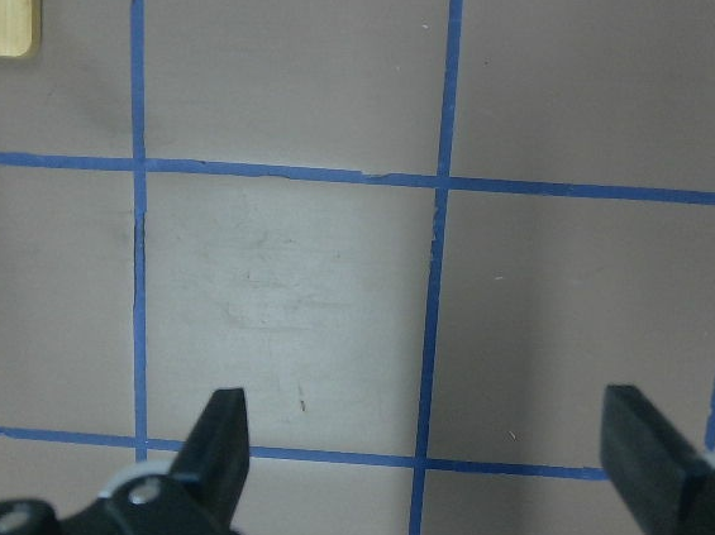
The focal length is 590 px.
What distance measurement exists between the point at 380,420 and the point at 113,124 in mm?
321

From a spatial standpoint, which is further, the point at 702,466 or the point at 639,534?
the point at 639,534

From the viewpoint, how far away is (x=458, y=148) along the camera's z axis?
17.85 inches

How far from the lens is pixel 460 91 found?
0.445m

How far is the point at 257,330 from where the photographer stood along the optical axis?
0.492 m

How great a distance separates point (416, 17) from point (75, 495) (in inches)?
19.43

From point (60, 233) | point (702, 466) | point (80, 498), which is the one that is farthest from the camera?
point (80, 498)

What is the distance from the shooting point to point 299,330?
490mm

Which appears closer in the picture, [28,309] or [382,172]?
[382,172]

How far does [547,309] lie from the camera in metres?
0.473

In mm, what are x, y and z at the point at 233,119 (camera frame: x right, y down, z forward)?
(-96, -115, 461)

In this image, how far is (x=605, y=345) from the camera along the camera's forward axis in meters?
0.476

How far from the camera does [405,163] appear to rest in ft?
1.504

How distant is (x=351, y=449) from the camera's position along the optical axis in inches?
19.95

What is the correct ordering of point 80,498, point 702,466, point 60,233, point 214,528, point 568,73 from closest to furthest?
point 214,528, point 702,466, point 568,73, point 60,233, point 80,498

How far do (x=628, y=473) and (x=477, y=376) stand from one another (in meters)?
0.365

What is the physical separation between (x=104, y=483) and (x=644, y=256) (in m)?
0.494

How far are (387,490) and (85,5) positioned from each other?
45.8 cm

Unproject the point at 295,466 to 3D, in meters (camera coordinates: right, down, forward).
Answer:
(-0.053, 0.170, 0.513)

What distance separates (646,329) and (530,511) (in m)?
0.185

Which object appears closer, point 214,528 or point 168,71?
point 214,528

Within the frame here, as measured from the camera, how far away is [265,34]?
44.7 centimetres

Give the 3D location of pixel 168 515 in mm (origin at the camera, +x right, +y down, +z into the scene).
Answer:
(-30, 39, 95)
